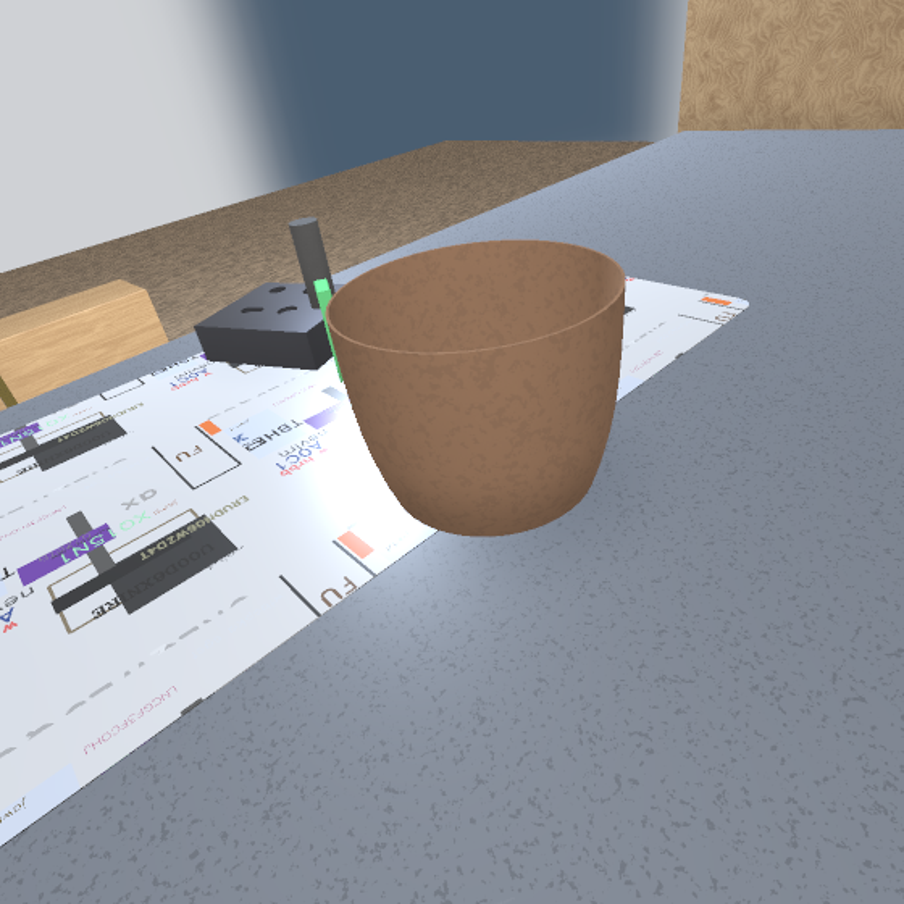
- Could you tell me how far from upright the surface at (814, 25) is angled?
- Around 0 degrees.
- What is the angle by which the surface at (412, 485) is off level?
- Around 81 degrees.
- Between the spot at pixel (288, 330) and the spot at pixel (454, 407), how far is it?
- Around 244 mm.
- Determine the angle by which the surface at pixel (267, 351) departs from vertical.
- Around 0 degrees.
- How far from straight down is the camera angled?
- Around 55 degrees.
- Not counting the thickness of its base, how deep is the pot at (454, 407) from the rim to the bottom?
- Around 92 mm.
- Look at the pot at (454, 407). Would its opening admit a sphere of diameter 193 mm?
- Nope.
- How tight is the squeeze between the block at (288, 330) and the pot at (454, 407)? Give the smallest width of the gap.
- Around 119 mm.
